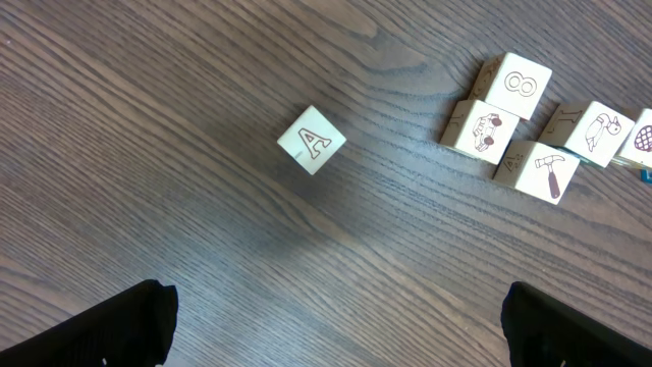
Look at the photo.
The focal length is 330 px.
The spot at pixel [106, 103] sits 8.6 inches from the camera.
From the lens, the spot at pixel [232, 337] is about 9.9 inches away.
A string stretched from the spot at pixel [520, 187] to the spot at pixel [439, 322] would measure 4.7 inches.
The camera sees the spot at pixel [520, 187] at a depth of 7.9 inches.
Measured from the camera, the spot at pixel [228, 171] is 8.9 inches away.
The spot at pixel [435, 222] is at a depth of 9.2 inches.
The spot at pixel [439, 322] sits 9.8 inches from the camera.
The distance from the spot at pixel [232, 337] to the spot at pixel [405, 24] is 10.0 inches.
